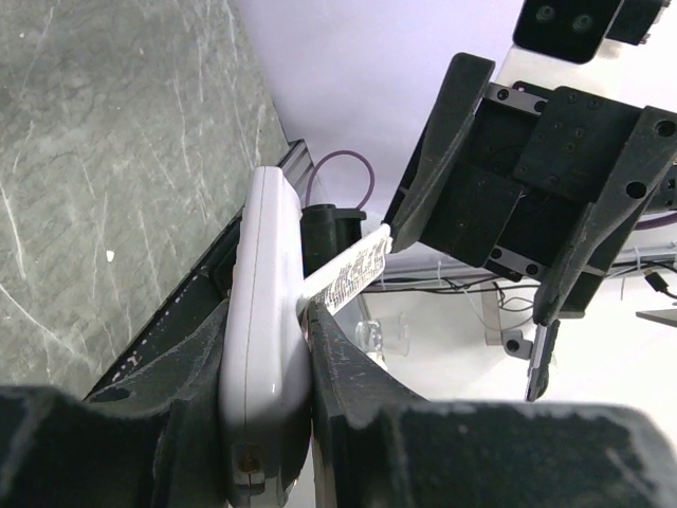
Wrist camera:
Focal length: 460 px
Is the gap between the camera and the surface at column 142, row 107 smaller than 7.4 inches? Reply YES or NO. NO.
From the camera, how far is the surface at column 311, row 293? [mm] I'd estimate 139 millimeters.
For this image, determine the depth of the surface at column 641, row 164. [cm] It's roughly 21.2 centimeters from the lens.
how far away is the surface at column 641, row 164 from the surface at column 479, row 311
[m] It comes to 0.738 meters.
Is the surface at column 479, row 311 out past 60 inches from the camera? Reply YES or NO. NO.
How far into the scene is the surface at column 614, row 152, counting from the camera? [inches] 9.1 inches, roughly.
